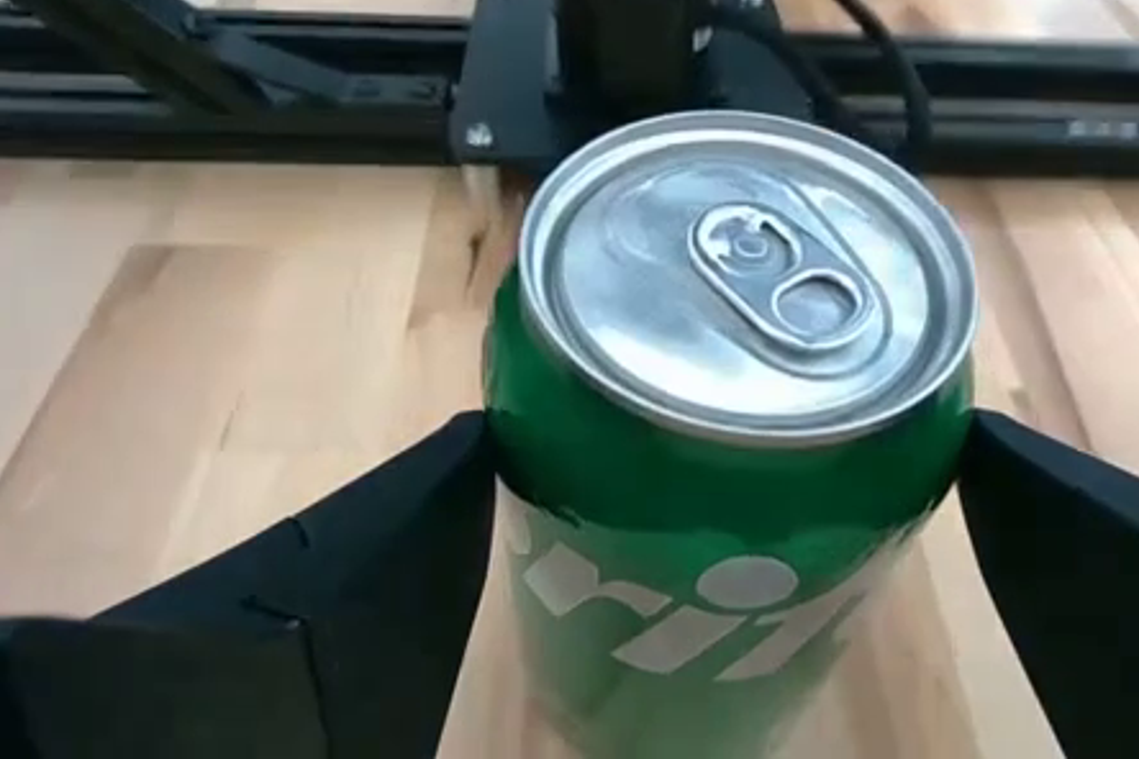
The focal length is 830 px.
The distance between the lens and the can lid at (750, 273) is 9.8 centimetres.
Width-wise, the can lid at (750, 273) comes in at 5.3 centimetres.
